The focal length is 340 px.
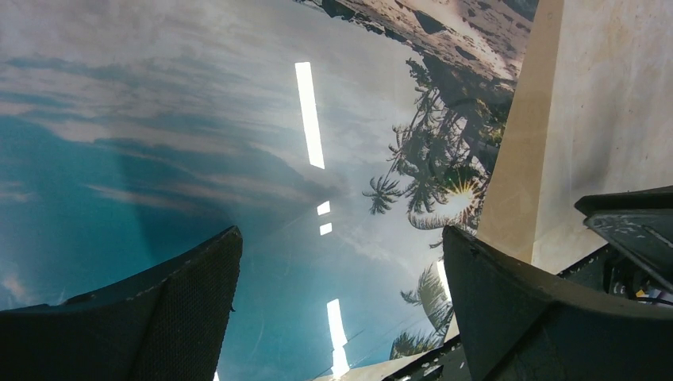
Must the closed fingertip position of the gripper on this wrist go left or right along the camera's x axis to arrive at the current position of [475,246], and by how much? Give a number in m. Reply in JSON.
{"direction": "right", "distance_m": 0.045}

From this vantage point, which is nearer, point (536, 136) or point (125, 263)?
point (125, 263)

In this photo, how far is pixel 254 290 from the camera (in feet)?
0.540

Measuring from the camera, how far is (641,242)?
25.4 cm

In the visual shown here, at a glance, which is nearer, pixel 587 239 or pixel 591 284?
pixel 587 239

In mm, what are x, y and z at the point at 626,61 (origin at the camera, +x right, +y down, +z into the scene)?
(249, -113, 296)

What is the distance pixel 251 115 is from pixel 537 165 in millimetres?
221

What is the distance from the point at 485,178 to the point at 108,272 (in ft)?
0.707

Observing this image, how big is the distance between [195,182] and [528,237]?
25.6cm

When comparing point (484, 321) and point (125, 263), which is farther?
point (125, 263)

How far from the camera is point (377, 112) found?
0.175m

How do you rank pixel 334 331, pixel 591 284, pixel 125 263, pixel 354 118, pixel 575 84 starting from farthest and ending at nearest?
pixel 591 284, pixel 575 84, pixel 334 331, pixel 354 118, pixel 125 263

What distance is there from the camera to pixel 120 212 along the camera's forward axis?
0.128 m

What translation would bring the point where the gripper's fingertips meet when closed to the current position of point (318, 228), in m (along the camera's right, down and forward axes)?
(-0.012, 0.000, 0.025)

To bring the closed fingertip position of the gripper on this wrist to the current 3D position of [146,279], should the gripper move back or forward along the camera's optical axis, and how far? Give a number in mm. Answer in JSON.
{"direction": "back", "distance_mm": 60}

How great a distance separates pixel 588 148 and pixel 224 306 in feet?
1.053

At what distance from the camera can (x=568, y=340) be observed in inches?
2.59

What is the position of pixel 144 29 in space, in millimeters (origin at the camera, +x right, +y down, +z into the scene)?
(-69, -56, 118)

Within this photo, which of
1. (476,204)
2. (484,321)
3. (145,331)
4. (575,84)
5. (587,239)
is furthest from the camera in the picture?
(587,239)

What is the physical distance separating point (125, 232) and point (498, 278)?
0.132 meters

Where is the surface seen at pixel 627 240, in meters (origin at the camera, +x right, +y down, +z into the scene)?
(0.217, 0.038, 0.258)

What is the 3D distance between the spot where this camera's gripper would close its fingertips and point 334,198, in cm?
3.0

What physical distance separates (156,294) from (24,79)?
8.5 cm

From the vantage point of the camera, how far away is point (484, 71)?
0.677 ft

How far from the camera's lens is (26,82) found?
4.20 inches

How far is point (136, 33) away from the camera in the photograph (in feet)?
0.386

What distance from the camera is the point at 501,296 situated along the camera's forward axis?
0.093 meters
